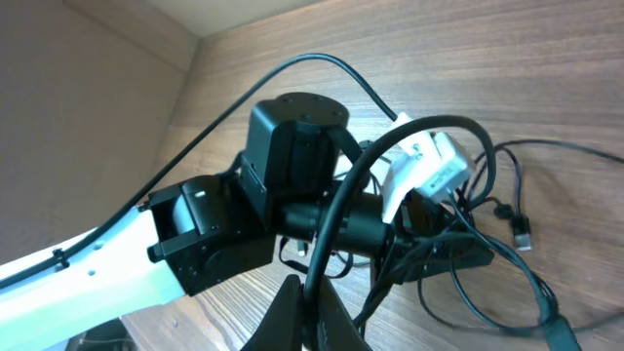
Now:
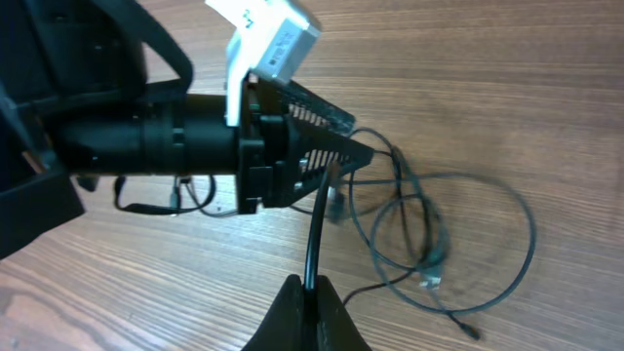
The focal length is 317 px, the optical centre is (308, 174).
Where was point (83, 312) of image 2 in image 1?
[220, 314]
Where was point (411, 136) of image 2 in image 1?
[571, 201]
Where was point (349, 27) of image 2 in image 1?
[493, 63]
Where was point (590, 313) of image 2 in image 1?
out of view
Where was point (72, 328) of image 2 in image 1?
[211, 325]
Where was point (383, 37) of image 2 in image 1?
[538, 74]
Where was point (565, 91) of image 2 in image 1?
out of view
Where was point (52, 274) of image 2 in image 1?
hidden
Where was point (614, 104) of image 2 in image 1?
out of view
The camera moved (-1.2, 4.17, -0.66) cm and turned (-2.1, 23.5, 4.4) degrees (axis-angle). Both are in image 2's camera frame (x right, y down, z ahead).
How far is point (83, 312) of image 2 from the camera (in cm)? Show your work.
Same point in image 1: (220, 314)
Lens distortion: small
With the camera's turn undone = (220, 314) rotated by (2.1, -23.5, -4.4) degrees = (69, 343)
Shift in y = 343 − 312 = 31 px
Pixels from centre = 343 − 174 = 169 px
Depth = (focal length × move down − pixels from centre × move ahead) / shift = (317 × 4.17 − 169 × (-0.66)) / 31 = (1321.89 − (-111.54)) / 31 = 1433.43 / 31 = 46.2 cm
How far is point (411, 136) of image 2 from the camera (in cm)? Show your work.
Same point in image 1: (571, 201)
Lens distortion: small
With the camera's turn undone = (571, 201) rotated by (2.1, -23.5, -4.4) degrees = (400, 173)
Shift in y = 173 − 136 = 37 px
Pixels from centre = 173 − 174 = -1 px
Depth = (focal length × move down − pixels from centre × move ahead) / shift = (317 × 4.17 − (-1) × (-0.66)) / 37 = (1321.89 − 0.66) / 37 = 1321.23 / 37 = 35.7 cm
